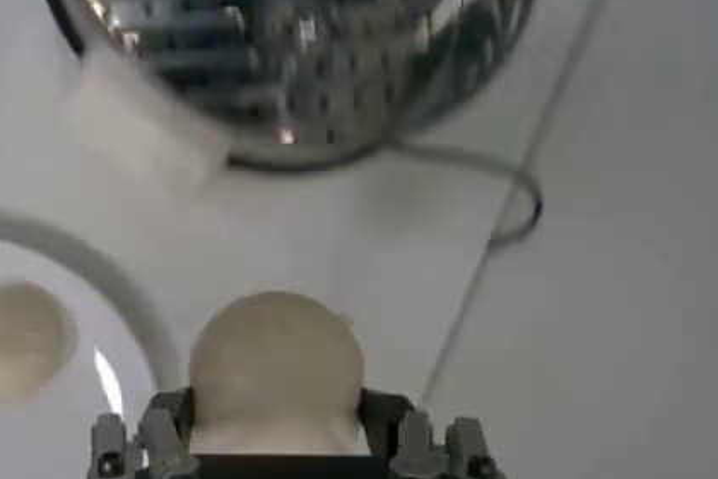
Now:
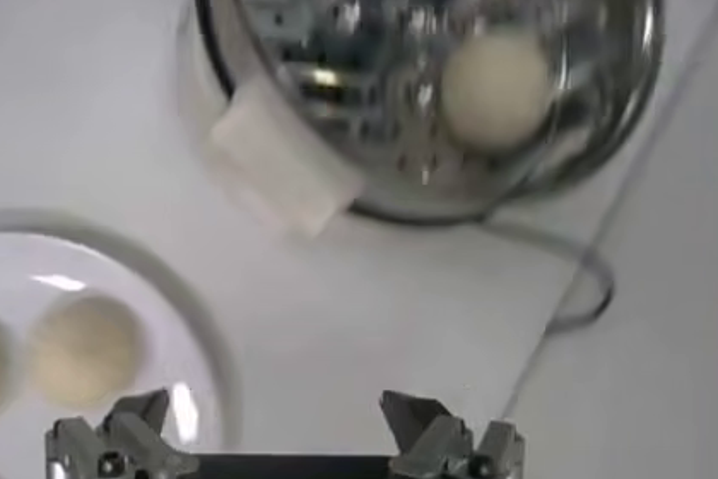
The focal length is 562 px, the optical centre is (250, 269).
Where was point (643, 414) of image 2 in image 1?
out of view
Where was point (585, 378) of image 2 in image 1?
out of view
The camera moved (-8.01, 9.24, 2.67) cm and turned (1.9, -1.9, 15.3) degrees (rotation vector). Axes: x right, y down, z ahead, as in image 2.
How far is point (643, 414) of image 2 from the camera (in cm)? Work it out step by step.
Same point in image 1: out of view, so can't triangulate
Depth by eye ≈ 48.9 cm
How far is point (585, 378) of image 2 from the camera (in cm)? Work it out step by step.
Same point in image 1: out of view, so can't triangulate
Depth by eye ≈ 49.8 cm
